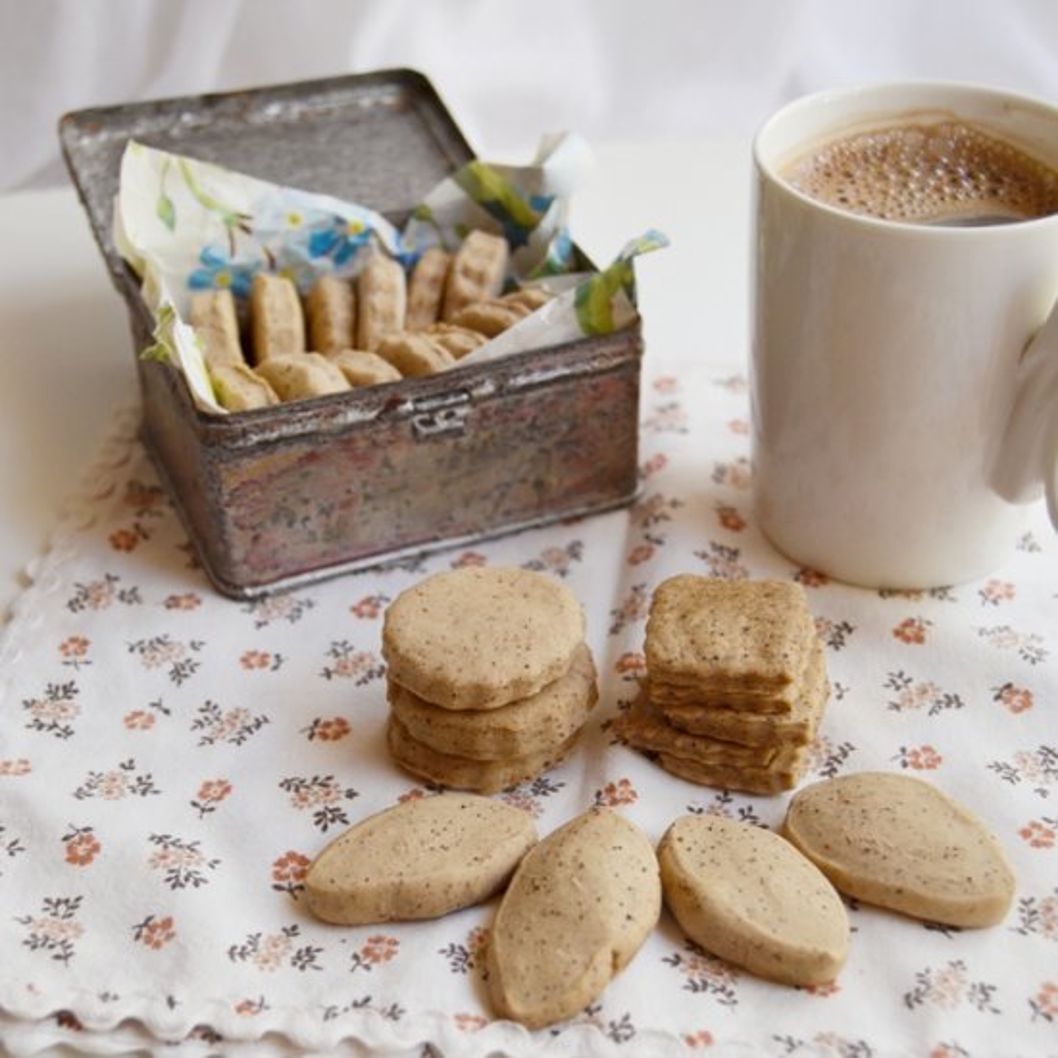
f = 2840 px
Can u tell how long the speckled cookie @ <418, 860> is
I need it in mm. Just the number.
56
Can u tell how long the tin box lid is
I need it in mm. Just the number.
124
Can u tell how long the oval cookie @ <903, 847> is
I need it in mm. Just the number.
57
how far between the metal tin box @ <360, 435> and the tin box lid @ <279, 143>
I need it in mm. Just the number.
172
